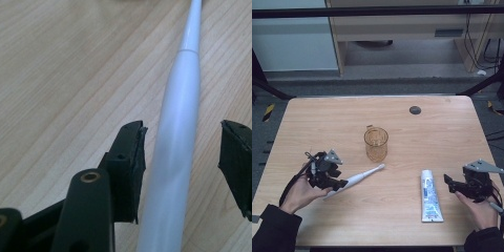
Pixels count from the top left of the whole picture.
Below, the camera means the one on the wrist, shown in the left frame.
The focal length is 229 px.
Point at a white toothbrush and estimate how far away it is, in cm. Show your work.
Position in the image: (175, 147)
Edges: (159, 124), (195, 130)
Apparent size = √((195 − 159)² + (130 − 124)²) = 36 px
Physical size ≈ 2.4 cm
Depth = focal length × physical size / apparent size = 229 × 2.4 / 36 = 15.3 cm
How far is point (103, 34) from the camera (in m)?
0.18
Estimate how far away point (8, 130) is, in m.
0.16
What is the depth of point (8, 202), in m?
0.15
